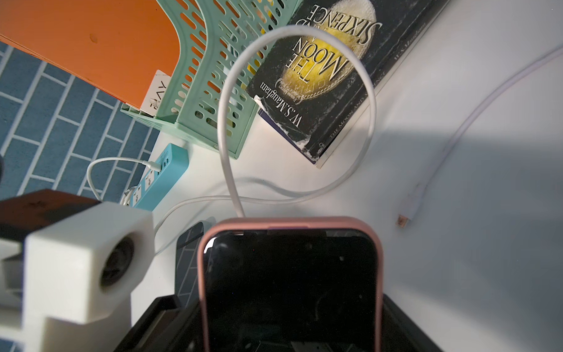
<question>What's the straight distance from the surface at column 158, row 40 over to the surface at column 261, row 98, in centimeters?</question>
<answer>It's about 18.2 cm.</answer>
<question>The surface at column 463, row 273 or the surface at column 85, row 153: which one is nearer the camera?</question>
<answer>The surface at column 463, row 273, by the look of it.</answer>
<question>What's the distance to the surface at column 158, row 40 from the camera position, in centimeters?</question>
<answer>I'd say 30.4 cm.</answer>
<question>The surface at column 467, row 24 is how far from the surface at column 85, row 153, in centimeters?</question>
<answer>Looks like 68.2 cm.</answer>
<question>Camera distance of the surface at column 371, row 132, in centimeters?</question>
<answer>17.0 cm, roughly.</answer>
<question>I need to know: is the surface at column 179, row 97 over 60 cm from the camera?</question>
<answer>No</answer>
